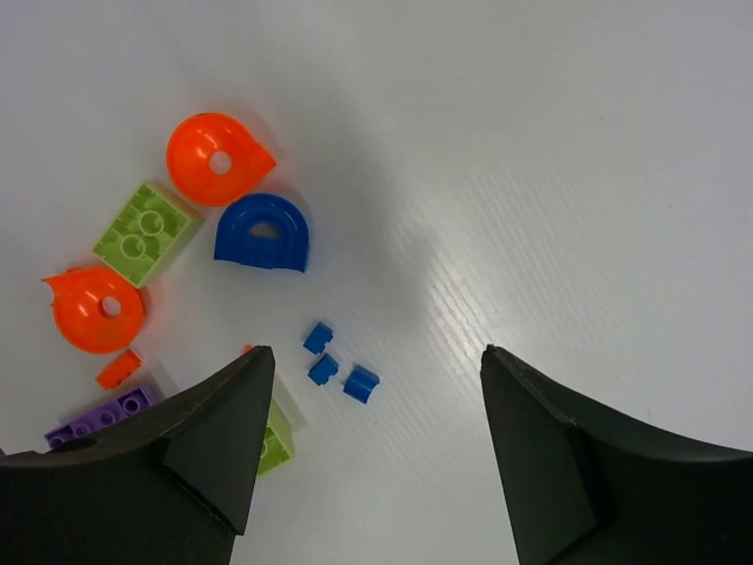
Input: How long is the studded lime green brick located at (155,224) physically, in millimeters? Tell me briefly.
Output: 50 millimetres end to end.
